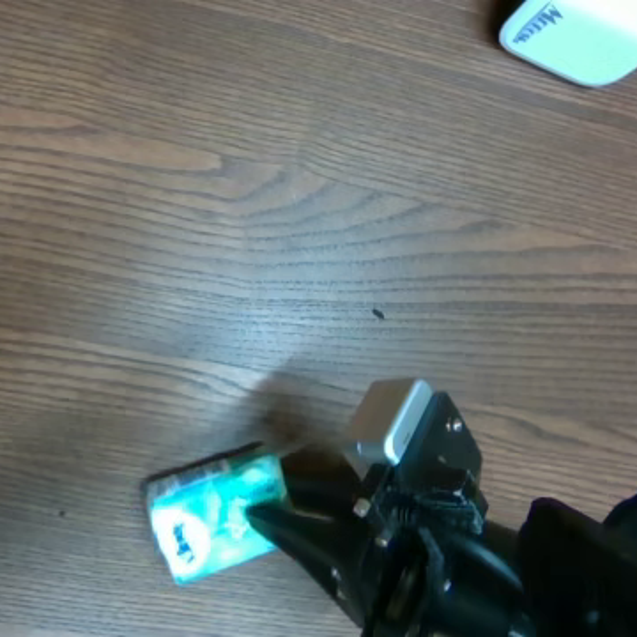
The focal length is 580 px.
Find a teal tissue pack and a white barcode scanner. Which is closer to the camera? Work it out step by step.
Teal tissue pack: pixel (197, 498), depth ≈ 30.7 cm
White barcode scanner: pixel (586, 38), depth ≈ 34.3 cm
Compare the depths: 30.7 < 34.3
Answer: teal tissue pack
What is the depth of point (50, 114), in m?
0.33
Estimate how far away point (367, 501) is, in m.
0.22
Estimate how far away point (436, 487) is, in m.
0.22
